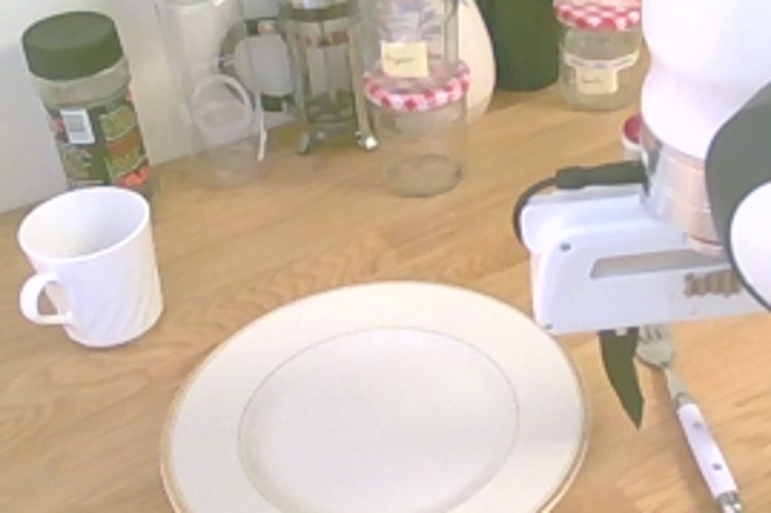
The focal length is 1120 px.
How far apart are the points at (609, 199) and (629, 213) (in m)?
0.012
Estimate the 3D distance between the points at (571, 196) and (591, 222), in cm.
1.6
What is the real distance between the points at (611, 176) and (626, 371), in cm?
13.4
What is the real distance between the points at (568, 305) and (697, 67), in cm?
16.1
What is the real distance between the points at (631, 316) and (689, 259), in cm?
4.5
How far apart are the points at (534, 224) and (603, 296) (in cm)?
5.2
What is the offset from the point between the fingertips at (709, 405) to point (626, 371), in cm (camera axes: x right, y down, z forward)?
-5.3, -2.5, -4.4
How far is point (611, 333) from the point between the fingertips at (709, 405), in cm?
10.2
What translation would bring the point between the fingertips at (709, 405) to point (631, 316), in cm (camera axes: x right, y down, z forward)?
-5.3, -5.7, -8.5
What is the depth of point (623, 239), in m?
0.533
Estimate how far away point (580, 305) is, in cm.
56.3
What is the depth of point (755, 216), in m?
0.366
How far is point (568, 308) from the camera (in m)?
0.564
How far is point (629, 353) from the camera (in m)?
0.602
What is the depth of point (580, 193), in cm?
53.2
